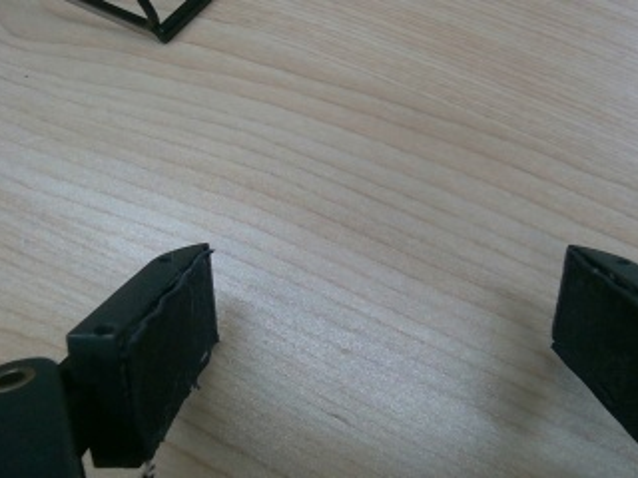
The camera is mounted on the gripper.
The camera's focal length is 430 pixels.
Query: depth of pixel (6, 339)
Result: 107 millimeters.
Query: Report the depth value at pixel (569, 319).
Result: 82 millimeters.
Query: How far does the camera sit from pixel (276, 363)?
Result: 103 millimeters.
